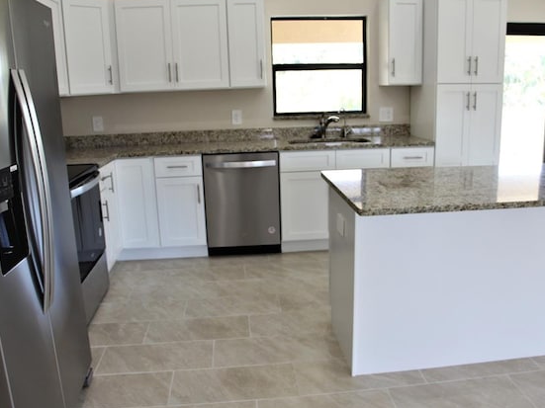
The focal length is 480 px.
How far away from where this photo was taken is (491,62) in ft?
12.6

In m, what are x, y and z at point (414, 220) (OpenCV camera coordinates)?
(0.61, 0.07, 2.03)

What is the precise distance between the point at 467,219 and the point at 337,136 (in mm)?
2396

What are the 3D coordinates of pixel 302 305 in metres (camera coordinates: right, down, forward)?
(0.18, 0.63, 2.96)

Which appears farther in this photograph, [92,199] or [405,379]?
[92,199]

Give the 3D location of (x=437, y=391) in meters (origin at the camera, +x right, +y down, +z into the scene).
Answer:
(0.72, 0.82, 2.06)

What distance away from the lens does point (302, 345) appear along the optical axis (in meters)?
2.49

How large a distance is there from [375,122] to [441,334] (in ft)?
8.59

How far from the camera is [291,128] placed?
171 inches

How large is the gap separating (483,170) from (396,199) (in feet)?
2.83

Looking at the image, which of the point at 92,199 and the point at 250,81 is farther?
the point at 250,81

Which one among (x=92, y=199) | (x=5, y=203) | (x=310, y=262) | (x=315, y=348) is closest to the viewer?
(x=5, y=203)

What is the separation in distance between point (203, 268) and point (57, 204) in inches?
76.5

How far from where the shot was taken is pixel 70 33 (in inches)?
143

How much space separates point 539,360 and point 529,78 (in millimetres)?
3229

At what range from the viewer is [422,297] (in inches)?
83.9

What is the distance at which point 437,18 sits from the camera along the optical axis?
12.3 ft

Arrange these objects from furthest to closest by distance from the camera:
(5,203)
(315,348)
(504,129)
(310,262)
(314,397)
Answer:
(504,129)
(310,262)
(315,348)
(314,397)
(5,203)

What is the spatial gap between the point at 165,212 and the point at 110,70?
123cm

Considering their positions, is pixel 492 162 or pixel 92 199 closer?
pixel 92 199

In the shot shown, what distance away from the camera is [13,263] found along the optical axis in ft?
4.81

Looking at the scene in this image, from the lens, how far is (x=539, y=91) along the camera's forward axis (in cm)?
457

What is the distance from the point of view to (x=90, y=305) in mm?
2821
